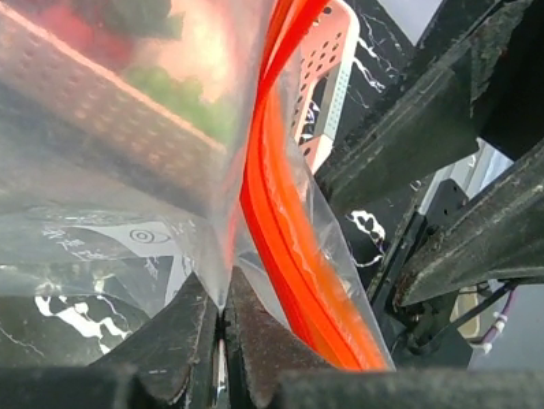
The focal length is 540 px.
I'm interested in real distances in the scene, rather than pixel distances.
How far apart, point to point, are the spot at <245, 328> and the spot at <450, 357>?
Approx. 49.4 cm
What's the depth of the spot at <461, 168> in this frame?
Approx. 65.4 cm
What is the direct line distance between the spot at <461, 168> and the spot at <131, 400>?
Approx. 66.0 cm
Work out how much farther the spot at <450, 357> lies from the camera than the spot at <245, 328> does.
Approx. 44.3 cm
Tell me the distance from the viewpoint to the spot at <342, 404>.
Approx. 3.2 cm
